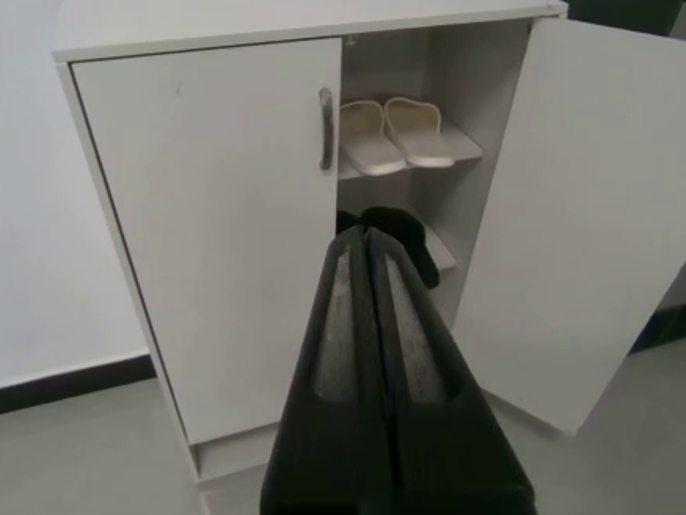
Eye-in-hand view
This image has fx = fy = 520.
Seen from the camera, the point at (0, 438) lies at a depth of 80.3 cm.
Of the point at (642, 468) and the point at (212, 253), the lower depth value goes to the point at (212, 253).
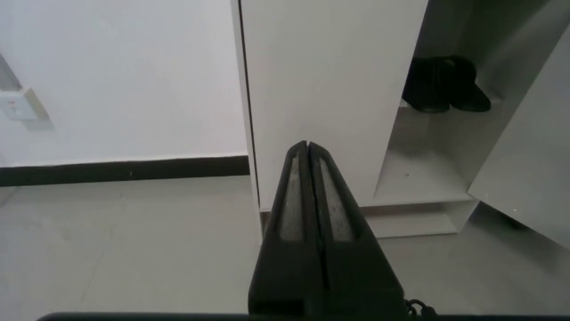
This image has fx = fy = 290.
Seen from the camera, the point at (101, 303) lies at a depth of 52.8 cm.
Of the point at (518, 60) and the point at (109, 126), the lower depth value goes to the point at (518, 60).
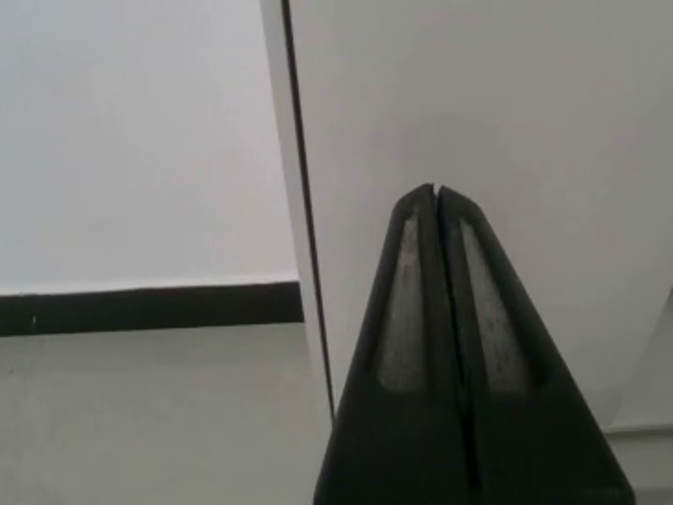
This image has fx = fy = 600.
Seen from the camera, the point at (214, 198) lies at a depth of 57.7 cm.
Of the point at (288, 139) and the point at (183, 330), the lower depth value goes to the point at (288, 139).
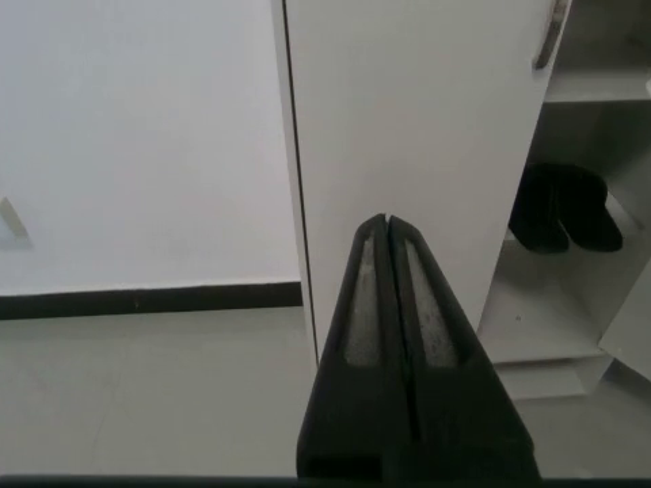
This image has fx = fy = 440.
Seen from the camera, the point at (259, 349) lies at a depth of 76.8 cm.
Of the point at (548, 63) and the point at (50, 296), the lower depth value goes to the point at (548, 63).
